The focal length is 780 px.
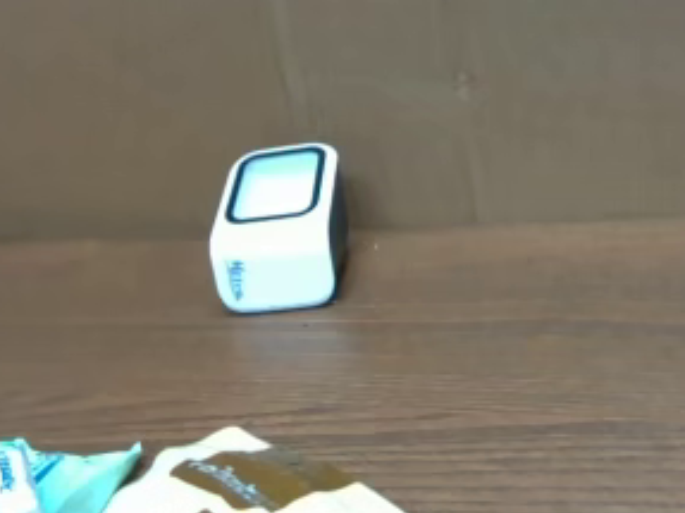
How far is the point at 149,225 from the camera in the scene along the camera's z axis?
0.781 m

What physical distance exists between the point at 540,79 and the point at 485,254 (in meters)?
0.138

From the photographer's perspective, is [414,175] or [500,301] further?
[414,175]

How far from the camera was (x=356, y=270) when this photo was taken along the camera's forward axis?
612mm

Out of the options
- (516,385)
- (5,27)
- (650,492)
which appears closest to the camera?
(650,492)

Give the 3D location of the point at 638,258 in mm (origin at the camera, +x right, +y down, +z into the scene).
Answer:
(209, 2, 538)

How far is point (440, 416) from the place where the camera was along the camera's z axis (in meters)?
0.421

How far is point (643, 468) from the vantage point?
353mm

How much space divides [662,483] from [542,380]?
9.9 cm

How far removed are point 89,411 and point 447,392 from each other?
229 mm

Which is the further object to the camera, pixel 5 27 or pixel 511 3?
pixel 5 27

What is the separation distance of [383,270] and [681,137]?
0.244m

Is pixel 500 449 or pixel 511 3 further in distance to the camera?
pixel 511 3

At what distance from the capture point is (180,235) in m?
0.766

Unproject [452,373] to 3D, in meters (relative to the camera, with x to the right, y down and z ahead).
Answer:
(0.065, 0.069, 0.456)

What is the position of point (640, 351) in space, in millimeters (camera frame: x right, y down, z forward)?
(172, 55, 438)

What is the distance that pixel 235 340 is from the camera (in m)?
0.546

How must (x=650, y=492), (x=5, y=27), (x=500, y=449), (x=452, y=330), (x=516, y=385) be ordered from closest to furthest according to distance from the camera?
(x=650, y=492) < (x=500, y=449) < (x=516, y=385) < (x=452, y=330) < (x=5, y=27)

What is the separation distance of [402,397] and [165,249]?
0.369 meters

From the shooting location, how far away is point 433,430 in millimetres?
410

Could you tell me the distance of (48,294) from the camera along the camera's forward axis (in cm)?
68.9

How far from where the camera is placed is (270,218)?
1.860 feet

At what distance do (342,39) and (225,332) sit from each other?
0.828ft
